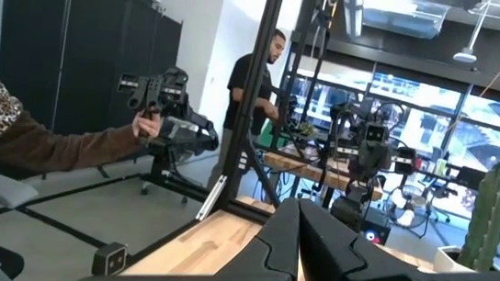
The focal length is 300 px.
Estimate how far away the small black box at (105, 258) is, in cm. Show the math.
Physical span ≈ 5.2 cm
Endpoints: (94, 258), (126, 258)
Span in the image = 126 - 94 = 32 px
Distance = focal length · physical span / span in the image = 300 · 5.2 / 32 = 48.8 cm
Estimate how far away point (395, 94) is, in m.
4.54
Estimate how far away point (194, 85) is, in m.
4.02
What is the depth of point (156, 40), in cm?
333.7
